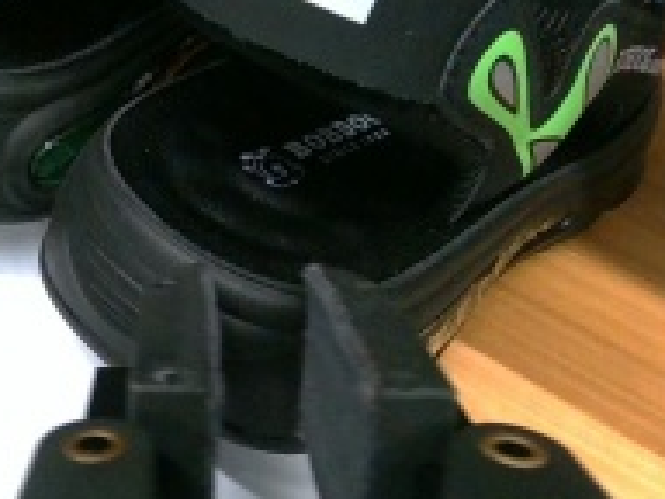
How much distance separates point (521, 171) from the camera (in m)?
0.123

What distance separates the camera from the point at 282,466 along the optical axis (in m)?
0.141

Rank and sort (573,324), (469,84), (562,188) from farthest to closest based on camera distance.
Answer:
(573,324) > (562,188) > (469,84)

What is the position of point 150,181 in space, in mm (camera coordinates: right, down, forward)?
(-25, -9, 103)

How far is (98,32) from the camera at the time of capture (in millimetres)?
143

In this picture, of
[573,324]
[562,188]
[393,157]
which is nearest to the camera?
[393,157]

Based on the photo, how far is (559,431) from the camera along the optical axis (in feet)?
0.500

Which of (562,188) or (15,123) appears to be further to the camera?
(562,188)

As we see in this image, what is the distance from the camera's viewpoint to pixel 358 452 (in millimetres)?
74

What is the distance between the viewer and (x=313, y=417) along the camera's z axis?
0.289 ft

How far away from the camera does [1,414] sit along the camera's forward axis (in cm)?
13.2

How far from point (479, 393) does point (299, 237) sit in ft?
0.214

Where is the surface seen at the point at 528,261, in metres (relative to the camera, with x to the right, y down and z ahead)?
(0.044, 0.003, 0.187)

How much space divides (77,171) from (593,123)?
10.8 centimetres

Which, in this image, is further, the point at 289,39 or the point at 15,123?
the point at 15,123

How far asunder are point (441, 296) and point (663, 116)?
6.11 inches

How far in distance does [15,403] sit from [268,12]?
8.6 centimetres

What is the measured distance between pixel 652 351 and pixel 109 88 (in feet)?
0.422

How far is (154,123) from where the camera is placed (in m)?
0.118

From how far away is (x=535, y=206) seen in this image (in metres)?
0.144

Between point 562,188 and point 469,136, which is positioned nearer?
point 469,136

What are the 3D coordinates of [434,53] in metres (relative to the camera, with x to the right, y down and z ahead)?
(0.013, -0.026, 0.104)
